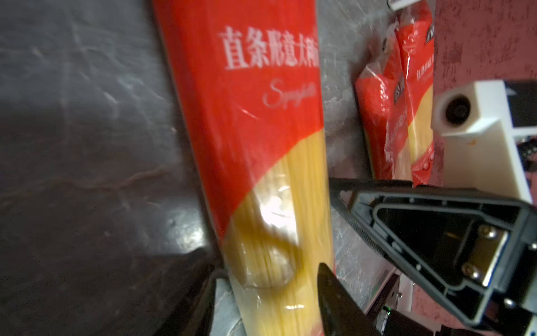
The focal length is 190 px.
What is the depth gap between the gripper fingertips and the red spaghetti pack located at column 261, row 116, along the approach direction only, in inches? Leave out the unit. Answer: 0.4
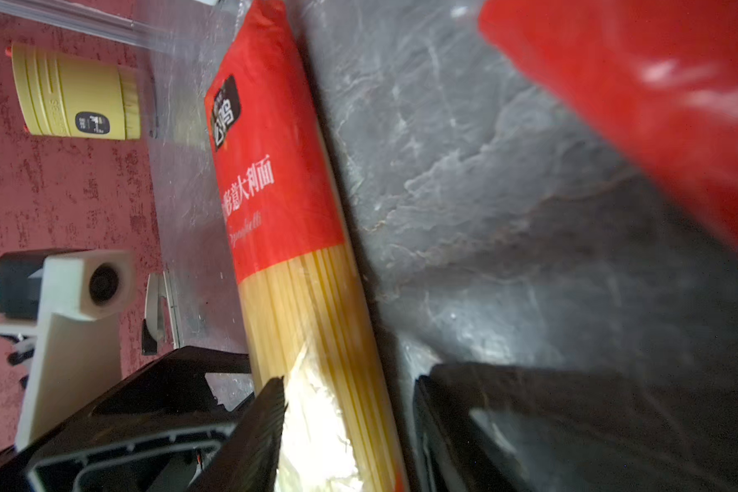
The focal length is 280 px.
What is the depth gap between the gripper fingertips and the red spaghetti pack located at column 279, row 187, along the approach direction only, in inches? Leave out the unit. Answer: 1.8
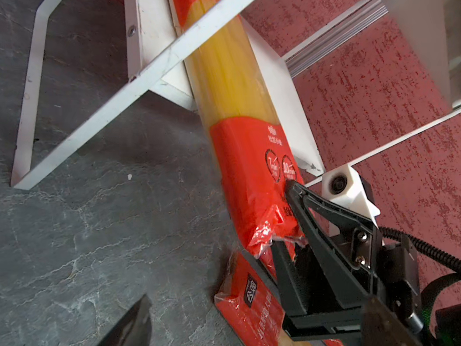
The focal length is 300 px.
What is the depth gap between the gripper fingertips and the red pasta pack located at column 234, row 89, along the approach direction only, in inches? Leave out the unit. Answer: 5.3
